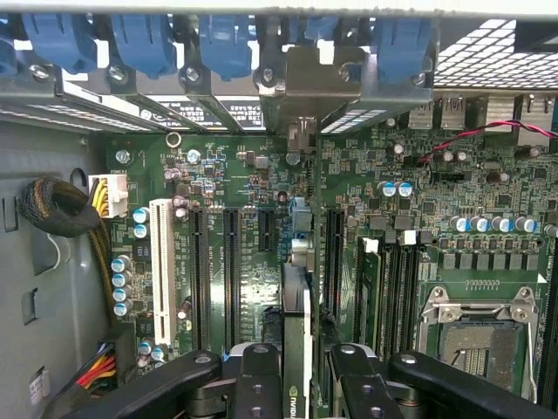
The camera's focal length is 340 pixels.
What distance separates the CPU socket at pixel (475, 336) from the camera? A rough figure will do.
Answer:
Its depth is about 22 cm.
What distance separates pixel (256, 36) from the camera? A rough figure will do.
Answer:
Its depth is about 9 cm.
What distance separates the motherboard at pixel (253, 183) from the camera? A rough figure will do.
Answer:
Its depth is about 20 cm.
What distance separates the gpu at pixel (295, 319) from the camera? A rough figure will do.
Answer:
Its depth is about 13 cm.
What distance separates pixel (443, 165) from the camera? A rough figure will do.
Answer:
Its depth is about 20 cm.
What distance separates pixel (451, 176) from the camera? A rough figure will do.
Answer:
Its depth is about 20 cm.
